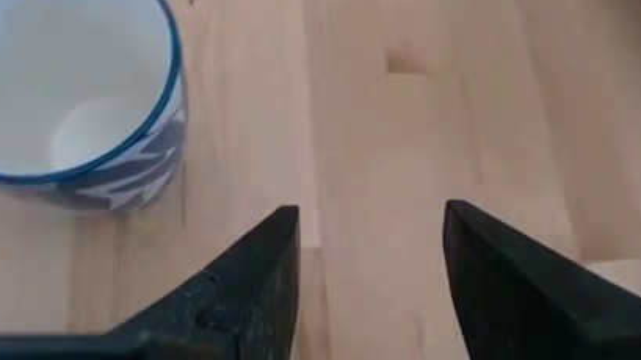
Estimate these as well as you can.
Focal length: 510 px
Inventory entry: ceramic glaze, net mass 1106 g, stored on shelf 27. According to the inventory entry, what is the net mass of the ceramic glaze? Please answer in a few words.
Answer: 1106 g
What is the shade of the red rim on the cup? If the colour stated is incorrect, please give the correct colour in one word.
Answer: Blue
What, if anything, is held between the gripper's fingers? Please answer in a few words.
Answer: Nothing at all
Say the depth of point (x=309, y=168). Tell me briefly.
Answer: 27 cm.
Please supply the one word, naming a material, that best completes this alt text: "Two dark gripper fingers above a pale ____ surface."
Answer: Wooden
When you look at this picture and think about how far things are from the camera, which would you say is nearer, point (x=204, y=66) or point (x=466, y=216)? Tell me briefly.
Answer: Should be point (x=466, y=216).
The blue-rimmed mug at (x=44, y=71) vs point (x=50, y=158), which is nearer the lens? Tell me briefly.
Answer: The blue-rimmed mug at (x=44, y=71) sits closer.
